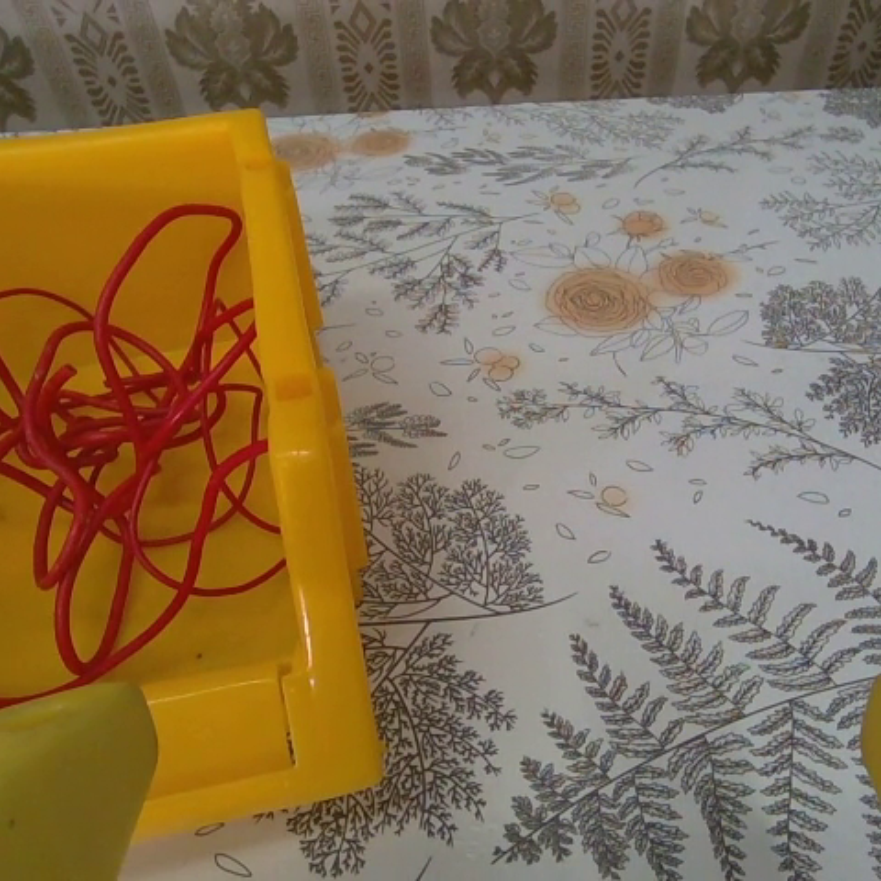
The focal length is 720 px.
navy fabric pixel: Not in this picture
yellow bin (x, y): x=305, y=476
